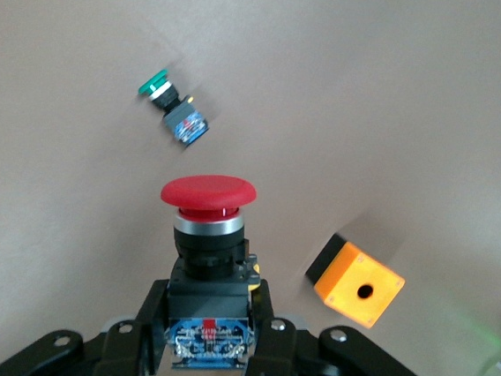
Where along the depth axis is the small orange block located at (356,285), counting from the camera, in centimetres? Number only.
39.9
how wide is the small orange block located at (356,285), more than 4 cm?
Yes
